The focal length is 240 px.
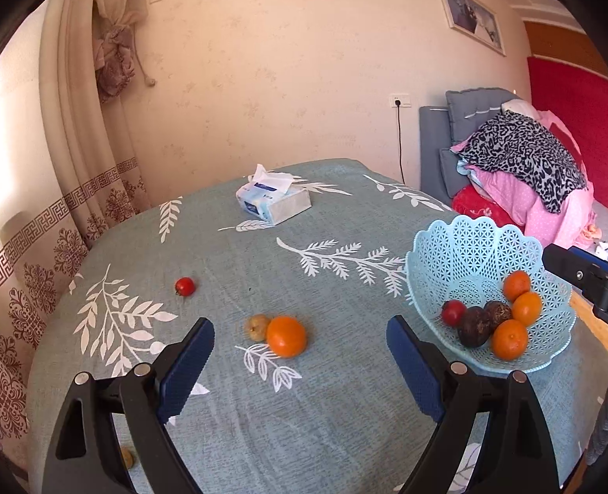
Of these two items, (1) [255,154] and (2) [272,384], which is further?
(1) [255,154]

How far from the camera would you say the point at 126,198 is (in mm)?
683

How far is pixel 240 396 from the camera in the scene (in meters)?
0.182

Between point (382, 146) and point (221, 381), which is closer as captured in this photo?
point (221, 381)

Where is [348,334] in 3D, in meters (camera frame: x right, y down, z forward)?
(0.045, 0.087, 0.228)

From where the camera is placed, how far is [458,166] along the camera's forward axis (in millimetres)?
1222

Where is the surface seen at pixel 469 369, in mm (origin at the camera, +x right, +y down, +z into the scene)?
(59, 43, 62)

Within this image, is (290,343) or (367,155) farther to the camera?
(367,155)

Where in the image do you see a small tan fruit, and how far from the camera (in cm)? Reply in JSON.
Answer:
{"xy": [257, 327], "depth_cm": 22.5}

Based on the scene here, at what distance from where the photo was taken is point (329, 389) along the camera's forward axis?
0.181 meters

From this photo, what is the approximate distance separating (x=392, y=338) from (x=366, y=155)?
1.418m

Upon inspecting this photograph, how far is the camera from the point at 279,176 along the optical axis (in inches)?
16.81

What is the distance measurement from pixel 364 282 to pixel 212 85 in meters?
1.135

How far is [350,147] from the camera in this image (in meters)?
1.286

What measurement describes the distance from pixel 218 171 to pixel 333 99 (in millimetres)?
717

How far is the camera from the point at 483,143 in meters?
1.088

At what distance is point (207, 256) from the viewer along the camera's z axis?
1.204ft

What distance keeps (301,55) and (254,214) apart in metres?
1.042

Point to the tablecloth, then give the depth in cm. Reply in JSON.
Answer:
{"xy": [342, 425], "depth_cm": 15.0}
